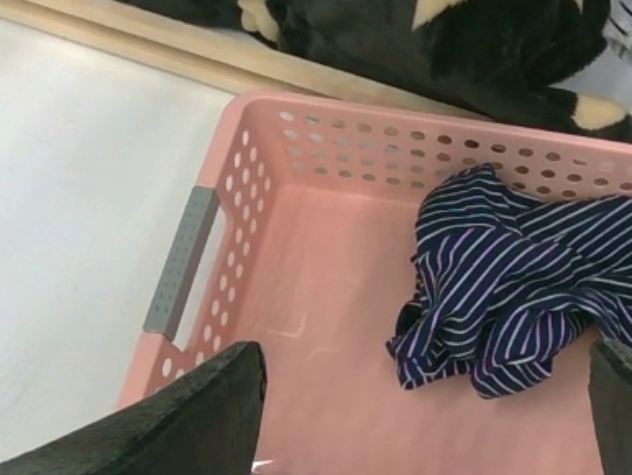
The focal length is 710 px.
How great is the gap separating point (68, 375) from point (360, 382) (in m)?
0.166

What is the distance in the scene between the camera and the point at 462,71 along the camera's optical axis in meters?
0.365

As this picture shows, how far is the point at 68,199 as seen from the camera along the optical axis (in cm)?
48.1

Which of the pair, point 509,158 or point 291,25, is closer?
point 509,158

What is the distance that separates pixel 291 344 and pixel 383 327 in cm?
5.4

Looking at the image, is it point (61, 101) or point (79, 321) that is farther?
point (61, 101)

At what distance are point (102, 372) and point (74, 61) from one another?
233 millimetres

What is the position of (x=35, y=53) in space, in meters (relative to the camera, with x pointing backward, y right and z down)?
(-0.542, -0.193, -0.128)

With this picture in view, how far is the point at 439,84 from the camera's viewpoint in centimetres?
38.7

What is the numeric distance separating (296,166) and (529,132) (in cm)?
14.7

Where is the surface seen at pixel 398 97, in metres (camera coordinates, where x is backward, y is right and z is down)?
(-0.430, 0.051, -0.084)

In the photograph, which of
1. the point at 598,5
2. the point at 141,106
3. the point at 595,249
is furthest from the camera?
the point at 141,106

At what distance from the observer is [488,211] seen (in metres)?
0.351

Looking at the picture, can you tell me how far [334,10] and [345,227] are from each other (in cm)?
12.7

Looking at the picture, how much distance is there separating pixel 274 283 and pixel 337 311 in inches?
1.67

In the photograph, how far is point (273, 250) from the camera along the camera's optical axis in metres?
0.444

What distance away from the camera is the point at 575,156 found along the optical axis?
1.203 feet

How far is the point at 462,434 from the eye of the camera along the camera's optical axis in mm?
376

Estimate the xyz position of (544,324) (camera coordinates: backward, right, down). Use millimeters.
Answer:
(-315, 106, 40)

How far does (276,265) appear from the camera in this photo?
43.9 cm

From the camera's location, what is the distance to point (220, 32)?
524 mm

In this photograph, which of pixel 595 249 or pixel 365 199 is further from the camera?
pixel 365 199

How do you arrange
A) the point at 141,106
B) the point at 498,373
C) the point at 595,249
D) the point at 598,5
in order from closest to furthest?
the point at 498,373, the point at 595,249, the point at 598,5, the point at 141,106
